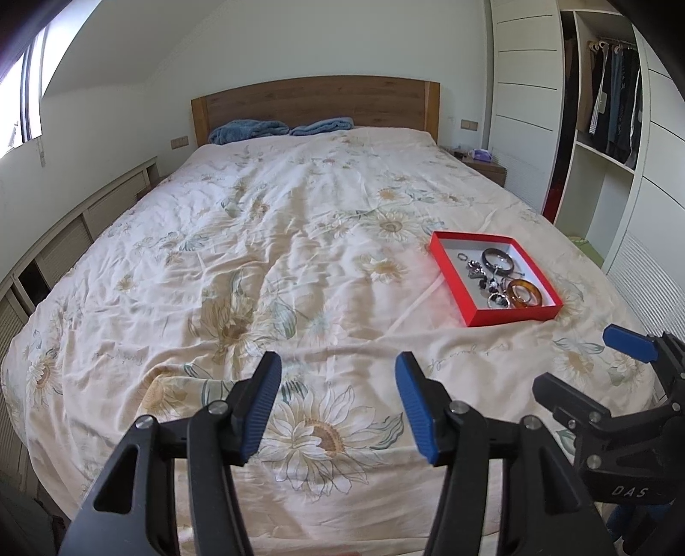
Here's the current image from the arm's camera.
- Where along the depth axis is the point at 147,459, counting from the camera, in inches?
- Approximately 1.9 inches.
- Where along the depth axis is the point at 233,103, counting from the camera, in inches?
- Approximately 57.4 inches.
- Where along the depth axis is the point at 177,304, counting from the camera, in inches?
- Approximately 14.7 inches.
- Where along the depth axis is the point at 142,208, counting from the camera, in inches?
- Approximately 33.2 inches.
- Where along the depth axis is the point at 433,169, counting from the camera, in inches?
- Approximately 39.2 inches.
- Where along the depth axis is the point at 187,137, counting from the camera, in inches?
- Approximately 63.1 inches.
